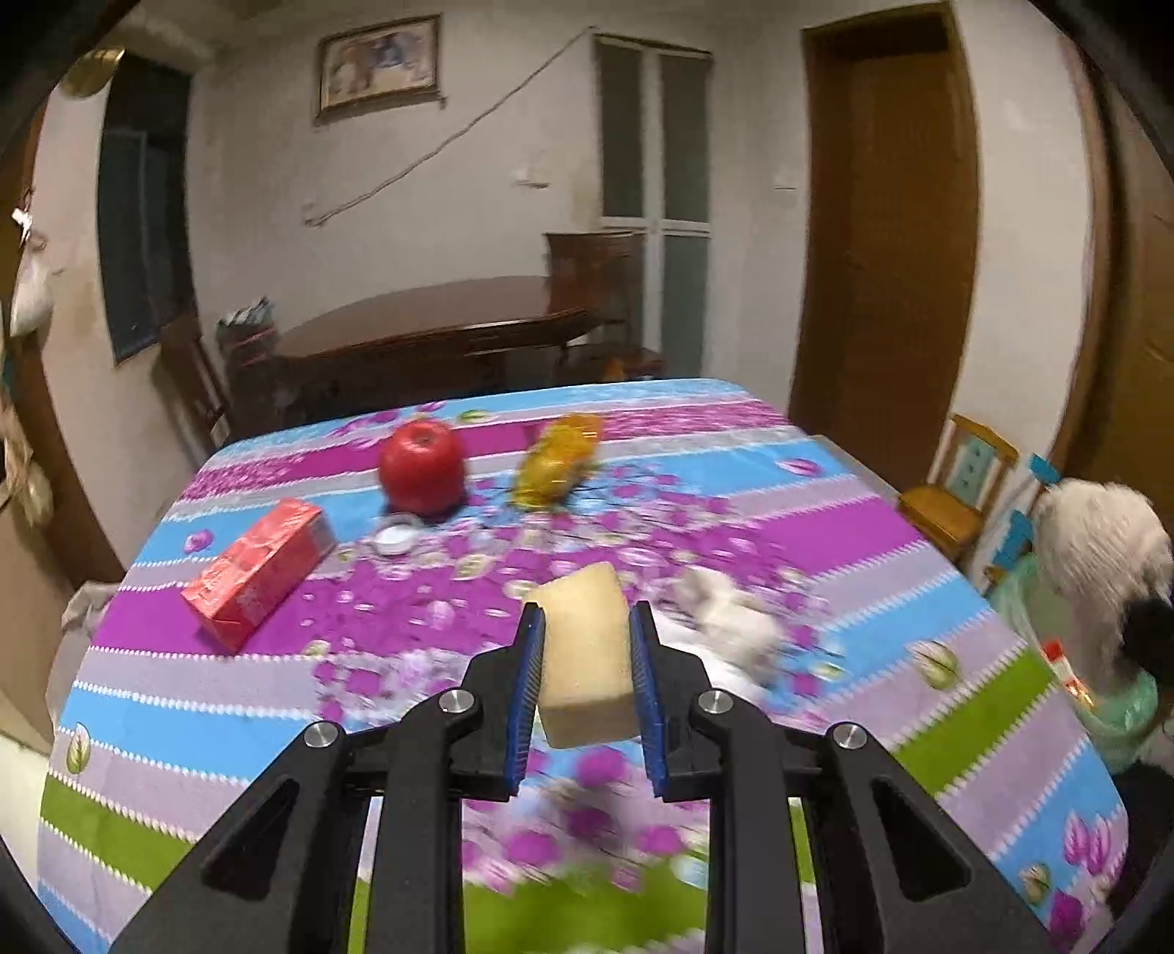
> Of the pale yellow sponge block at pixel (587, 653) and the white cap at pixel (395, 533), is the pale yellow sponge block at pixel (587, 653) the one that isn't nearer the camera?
no
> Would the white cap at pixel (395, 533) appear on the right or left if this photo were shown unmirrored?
left
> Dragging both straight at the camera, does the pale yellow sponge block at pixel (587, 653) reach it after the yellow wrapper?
no
